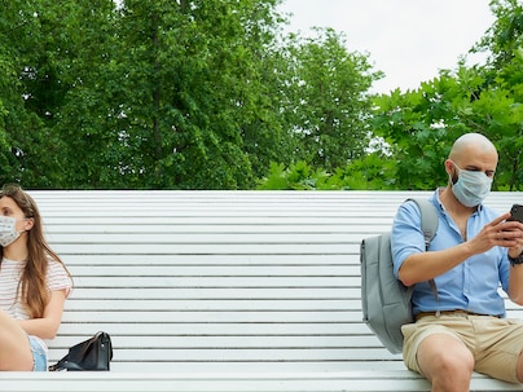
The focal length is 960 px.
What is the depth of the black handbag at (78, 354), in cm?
455.5
